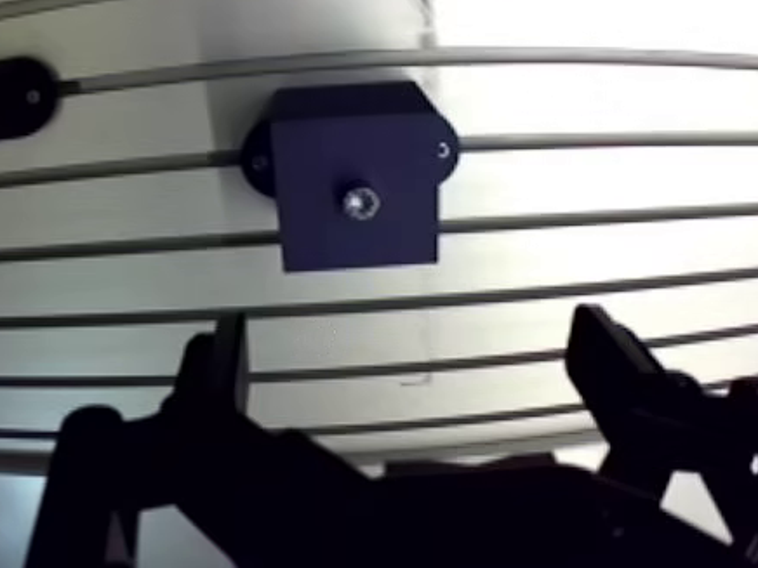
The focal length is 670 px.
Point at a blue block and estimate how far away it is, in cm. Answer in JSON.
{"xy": [334, 132], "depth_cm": 28.8}
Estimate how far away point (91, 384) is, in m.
0.44
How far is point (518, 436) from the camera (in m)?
0.46
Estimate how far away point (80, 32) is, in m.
0.34
